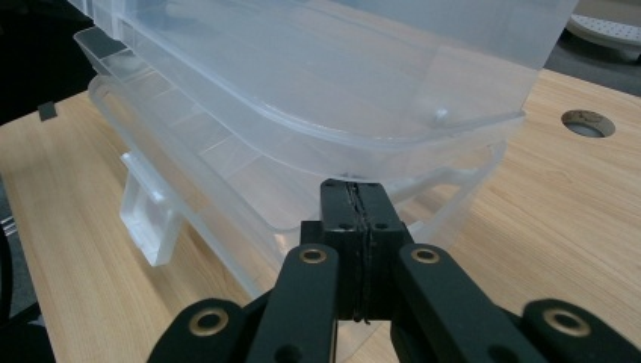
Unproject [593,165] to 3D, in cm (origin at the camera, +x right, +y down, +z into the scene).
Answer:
(26.7, -1.5, 31.8)

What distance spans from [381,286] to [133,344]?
0.24 metres

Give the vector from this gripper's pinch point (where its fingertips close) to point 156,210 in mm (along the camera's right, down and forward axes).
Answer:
(-123, 14, 116)

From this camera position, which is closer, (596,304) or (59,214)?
(596,304)

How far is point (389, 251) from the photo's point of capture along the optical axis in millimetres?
80

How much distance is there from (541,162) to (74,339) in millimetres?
436

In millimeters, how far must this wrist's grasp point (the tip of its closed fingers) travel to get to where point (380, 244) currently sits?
35

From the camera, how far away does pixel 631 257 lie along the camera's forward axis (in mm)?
253

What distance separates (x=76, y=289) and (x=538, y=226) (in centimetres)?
39.3

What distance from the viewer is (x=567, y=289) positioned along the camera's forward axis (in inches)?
9.43

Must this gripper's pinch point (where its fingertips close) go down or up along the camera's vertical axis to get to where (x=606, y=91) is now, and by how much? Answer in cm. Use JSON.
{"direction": "up", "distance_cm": 11.5}

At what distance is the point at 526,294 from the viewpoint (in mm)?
240

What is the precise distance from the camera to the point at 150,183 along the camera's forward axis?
220mm

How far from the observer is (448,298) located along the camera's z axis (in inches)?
2.28

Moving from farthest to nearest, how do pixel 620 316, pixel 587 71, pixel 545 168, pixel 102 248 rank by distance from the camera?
pixel 587 71
pixel 545 168
pixel 102 248
pixel 620 316

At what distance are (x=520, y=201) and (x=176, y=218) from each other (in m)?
0.29

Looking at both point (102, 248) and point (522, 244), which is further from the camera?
point (102, 248)

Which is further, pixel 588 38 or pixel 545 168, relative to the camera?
pixel 588 38

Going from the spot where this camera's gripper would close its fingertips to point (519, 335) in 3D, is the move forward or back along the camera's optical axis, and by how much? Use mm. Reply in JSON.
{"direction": "back", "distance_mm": 63}

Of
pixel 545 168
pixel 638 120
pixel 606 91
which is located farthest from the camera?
pixel 606 91

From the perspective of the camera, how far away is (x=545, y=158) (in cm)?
33.0

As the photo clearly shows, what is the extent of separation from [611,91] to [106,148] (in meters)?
0.61

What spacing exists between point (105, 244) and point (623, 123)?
21.42 inches

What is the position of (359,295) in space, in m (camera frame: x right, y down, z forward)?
(0.010, 0.028, 0.081)

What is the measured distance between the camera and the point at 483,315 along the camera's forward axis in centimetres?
5.4

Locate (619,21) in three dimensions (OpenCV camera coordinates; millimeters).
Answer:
(980, -522, 1073)

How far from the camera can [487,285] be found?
0.812 feet
